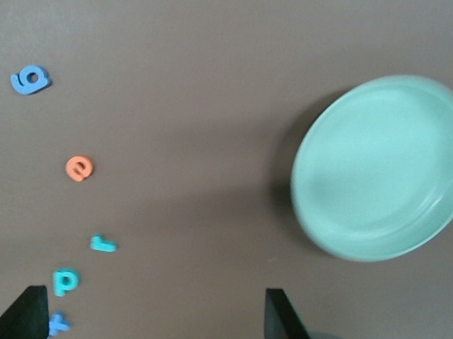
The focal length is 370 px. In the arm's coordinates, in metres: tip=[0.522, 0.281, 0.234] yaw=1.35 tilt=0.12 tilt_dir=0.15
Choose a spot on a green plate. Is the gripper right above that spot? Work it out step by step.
Green plate: at (384, 170)
Spot straight below the gripper: (162, 168)
Error right in the picture ~ 0.245 m
Error up in the picture ~ -0.008 m
Picture right, in the arm's axes = (cos(yaw), sin(yaw)) = (cos(1.35), sin(1.35)) = (0.219, 0.976)
Picture up, in the arm's axes = (-sin(yaw), cos(yaw)) = (-0.976, 0.219)
Move = error right * picture right + error up * picture up = 0.245 * (0.219, 0.976) + (-0.008) * (-0.976, 0.219) = (0.061, 0.237) m
Goal = tip + move = (0.522, 0.281) + (0.061, 0.237) = (0.583, 0.518) m
Distance to move = sqrt(0.061**2 + 0.237**2) = 0.245 m
Lined up (within 0.02 m)? 0.245 >= 0.02, so no
